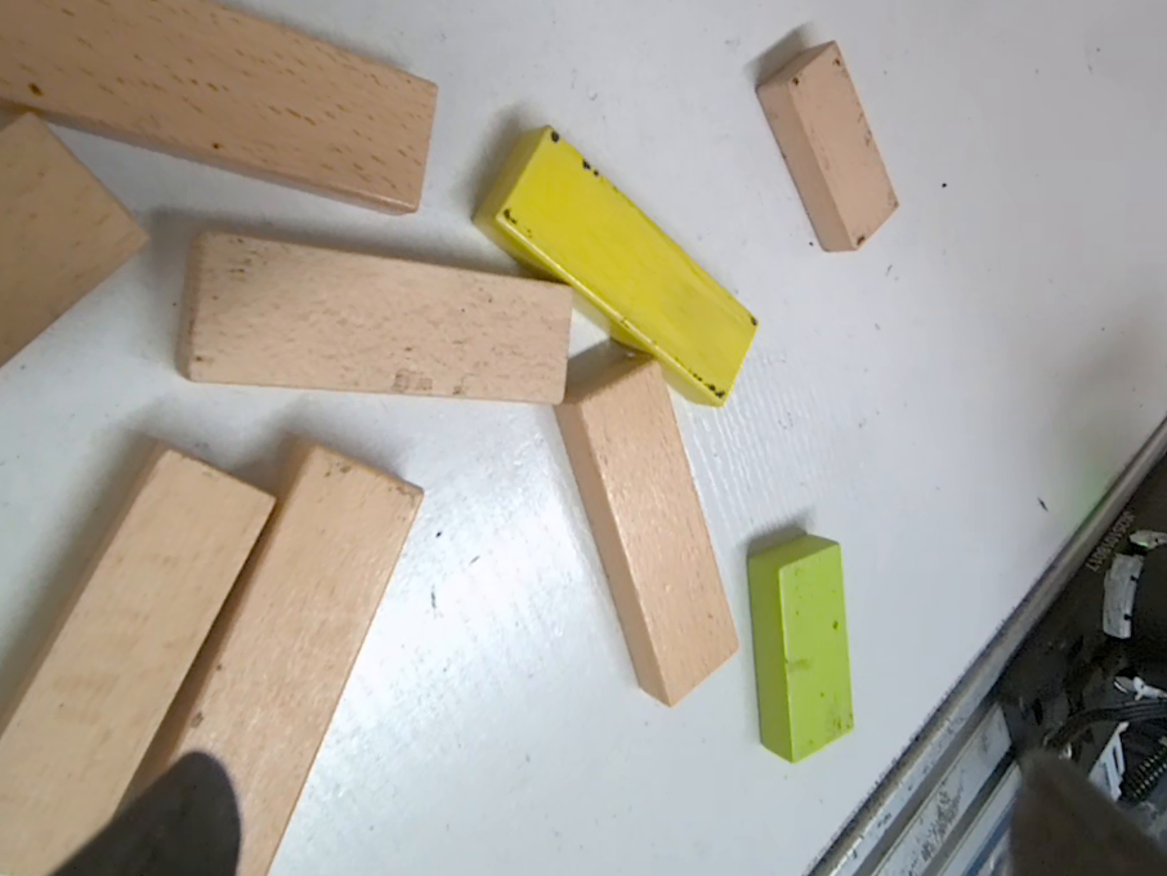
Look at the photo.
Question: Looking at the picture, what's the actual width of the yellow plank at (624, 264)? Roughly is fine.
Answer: 29 millimeters.

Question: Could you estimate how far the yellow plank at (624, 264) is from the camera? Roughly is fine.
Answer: 231 millimeters.

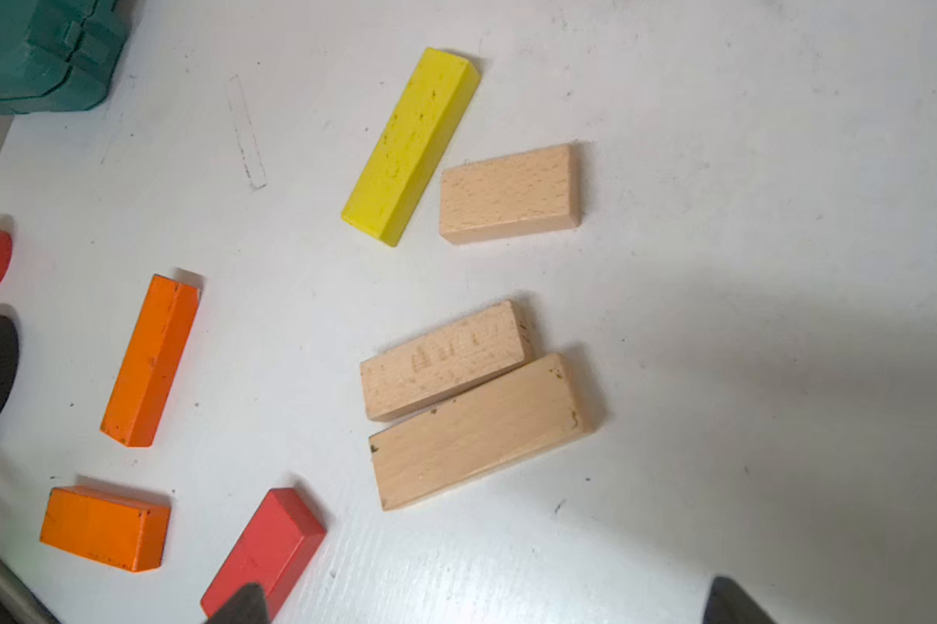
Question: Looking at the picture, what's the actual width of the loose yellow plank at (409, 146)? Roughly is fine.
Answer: 32 millimeters.

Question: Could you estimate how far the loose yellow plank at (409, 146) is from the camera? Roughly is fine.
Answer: 250 millimeters.

